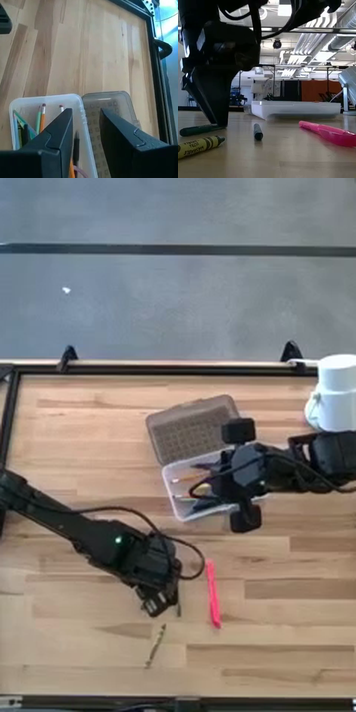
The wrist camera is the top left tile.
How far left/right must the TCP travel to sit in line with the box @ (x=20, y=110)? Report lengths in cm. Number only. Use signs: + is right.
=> -9.7
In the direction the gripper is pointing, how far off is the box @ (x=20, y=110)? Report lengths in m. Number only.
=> 0.162
